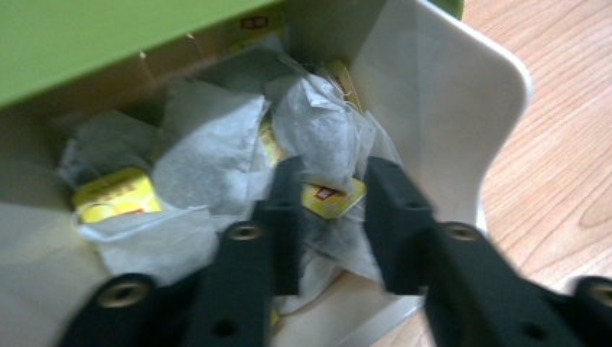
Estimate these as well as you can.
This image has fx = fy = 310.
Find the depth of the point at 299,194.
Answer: About 8.4 centimeters.
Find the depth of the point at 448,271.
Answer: About 6.2 centimeters.
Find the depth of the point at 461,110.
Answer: About 9.5 centimeters.
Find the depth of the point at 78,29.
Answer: About 7.5 centimeters.
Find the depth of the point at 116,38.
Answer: About 7.1 centimeters.
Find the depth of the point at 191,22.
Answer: About 7.1 centimeters.
